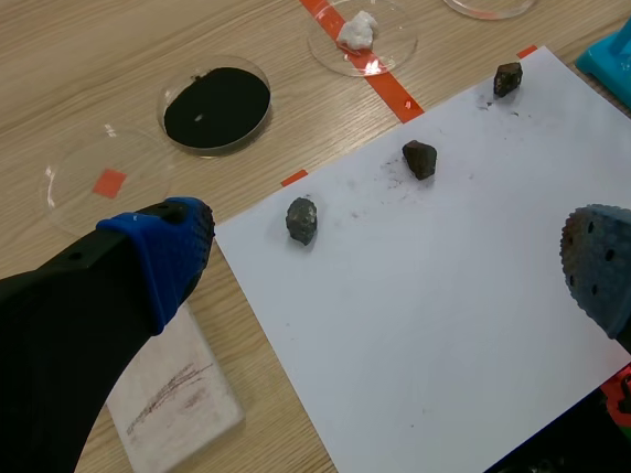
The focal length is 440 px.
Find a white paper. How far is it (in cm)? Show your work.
Location: (426, 329)
Opposite edges: (407, 124), (563, 411)
Span in the image = √((563 - 407)² + (411 - 124)²) = 327 px
Actual span ≈ 20.8 cm
Distance = focal length × actual span / span in the image = 440 × 20.8 / 327 = 28.0 cm
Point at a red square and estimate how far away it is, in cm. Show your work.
Location: (107, 186)
Opposite edges: (103, 195), (115, 170)
Span in the image = √((115 - 103)² + (195 - 170)²) = 28 px
Actual span ≈ 2.0 cm
Distance = focal length × actual span / span in the image = 440 × 2.0 / 28 = 31.4 cm
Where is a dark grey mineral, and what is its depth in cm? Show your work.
Location: (301, 219)
Opposite edges: (297, 240), (306, 199)
Span in the image = √((306 - 297)² + (240 - 199)²) = 42 px
Actual span ≈ 2.7 cm
Distance = focal length × actual span / span in the image = 440 × 2.7 / 42 = 28.3 cm
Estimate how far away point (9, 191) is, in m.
0.31
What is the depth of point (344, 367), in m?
0.25
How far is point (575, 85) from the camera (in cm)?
32.9
